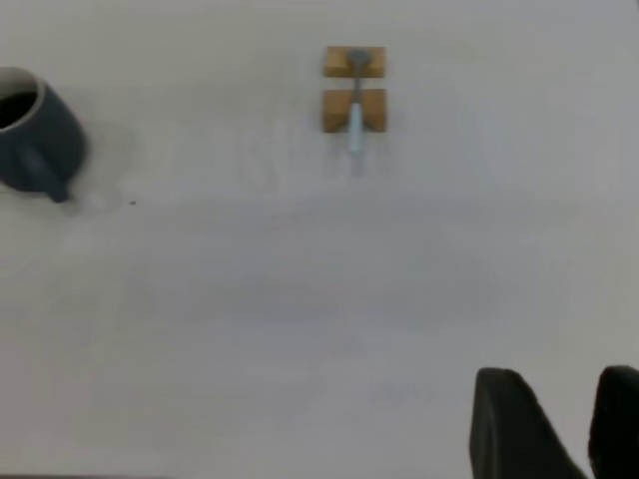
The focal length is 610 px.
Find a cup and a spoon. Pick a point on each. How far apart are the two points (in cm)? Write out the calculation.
Cup: at (35, 139), depth ~ 50.0 cm
Spoon: at (353, 113), depth ~ 56.2 cm
Difference in the image plane ~ 26.6 cm
Depth difference = 56.2 - 50.0 = 6.2 cm
Total distance = sqrt(difference in the image plane**2 + depth difference**2) = sqrt(26.6**2 + 6.2**2) = 27.3 cm
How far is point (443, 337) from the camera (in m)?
0.482
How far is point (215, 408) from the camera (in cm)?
46.6
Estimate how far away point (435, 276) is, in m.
0.508
